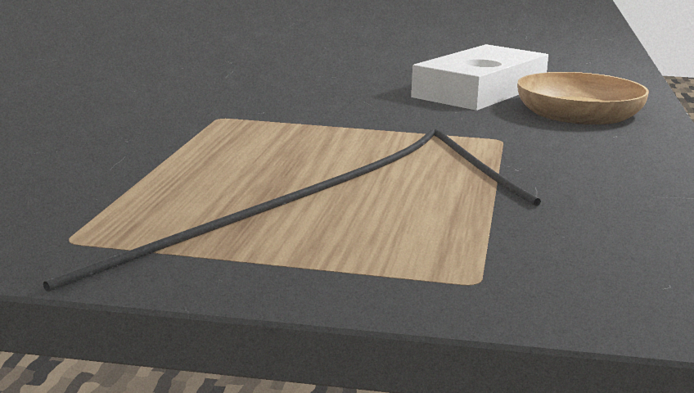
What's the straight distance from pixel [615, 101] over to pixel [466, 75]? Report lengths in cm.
12
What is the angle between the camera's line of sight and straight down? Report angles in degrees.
70
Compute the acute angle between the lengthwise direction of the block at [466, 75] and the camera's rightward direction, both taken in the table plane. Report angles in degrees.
53
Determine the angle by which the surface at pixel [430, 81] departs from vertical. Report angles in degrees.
0
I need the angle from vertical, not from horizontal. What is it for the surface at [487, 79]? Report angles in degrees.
0
